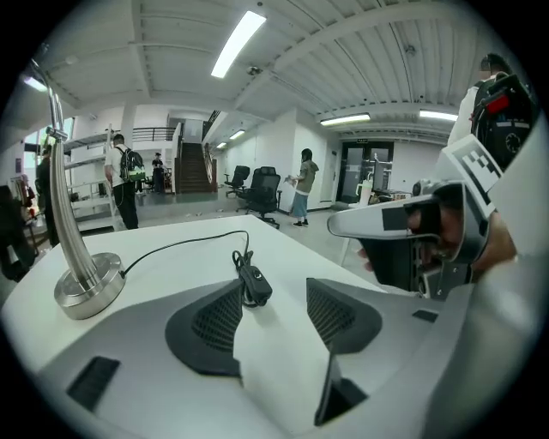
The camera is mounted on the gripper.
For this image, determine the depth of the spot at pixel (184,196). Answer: 3.265 metres
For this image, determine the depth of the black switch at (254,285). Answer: 0.148 metres
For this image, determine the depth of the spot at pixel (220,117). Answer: 3.050 metres
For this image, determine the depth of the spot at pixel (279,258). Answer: 0.272 metres
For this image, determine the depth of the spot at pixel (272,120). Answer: 3.036 metres
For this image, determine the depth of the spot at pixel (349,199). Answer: 4.181 metres
